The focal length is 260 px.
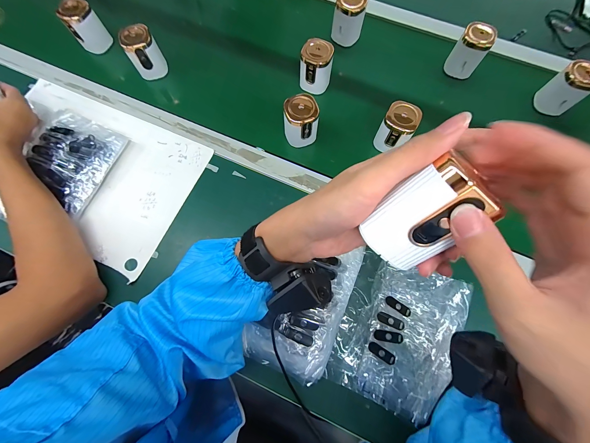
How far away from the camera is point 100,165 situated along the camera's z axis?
1.443 ft

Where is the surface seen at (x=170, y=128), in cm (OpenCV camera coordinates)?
(-23.3, -17.5, 48.6)

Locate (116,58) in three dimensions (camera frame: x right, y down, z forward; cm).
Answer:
(-41.0, -37.5, 59.8)

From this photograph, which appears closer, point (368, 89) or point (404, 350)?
point (404, 350)

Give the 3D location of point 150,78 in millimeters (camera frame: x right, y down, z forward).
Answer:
(-290, -287, 521)

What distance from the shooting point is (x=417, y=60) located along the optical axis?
57.1 cm

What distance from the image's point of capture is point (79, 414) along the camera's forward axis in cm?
19.4

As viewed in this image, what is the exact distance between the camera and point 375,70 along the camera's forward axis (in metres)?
0.618

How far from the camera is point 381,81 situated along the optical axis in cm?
62.4

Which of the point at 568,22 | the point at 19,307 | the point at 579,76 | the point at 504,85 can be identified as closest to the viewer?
the point at 19,307

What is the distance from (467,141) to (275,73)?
824 mm

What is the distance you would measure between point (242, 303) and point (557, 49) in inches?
32.01

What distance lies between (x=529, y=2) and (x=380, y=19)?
37.0cm

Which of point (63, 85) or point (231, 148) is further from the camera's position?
point (63, 85)

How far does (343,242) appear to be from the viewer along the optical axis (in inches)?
8.97

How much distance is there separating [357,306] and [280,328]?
0.119m

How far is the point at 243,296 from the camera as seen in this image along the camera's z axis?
255mm

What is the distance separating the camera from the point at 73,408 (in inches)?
7.67

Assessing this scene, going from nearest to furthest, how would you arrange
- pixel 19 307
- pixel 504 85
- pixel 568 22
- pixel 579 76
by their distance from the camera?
pixel 19 307 < pixel 579 76 < pixel 504 85 < pixel 568 22

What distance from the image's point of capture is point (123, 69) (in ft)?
2.037

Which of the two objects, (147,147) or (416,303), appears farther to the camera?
(147,147)

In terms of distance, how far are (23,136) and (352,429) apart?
0.682m

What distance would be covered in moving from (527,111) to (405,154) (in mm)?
566
